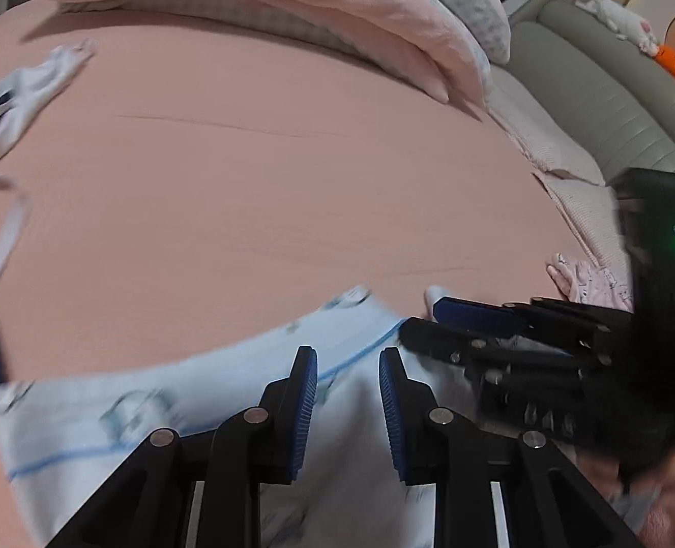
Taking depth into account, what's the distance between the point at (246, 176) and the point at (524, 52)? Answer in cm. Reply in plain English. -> In the real scene, the point at (246, 176) and the point at (524, 52) are separated by 119.0 centimeters, point to point.
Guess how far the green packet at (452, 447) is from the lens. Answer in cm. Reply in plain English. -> I'd need a view that shows the green packet, and this one doesn't.
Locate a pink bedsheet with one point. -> (260, 180)
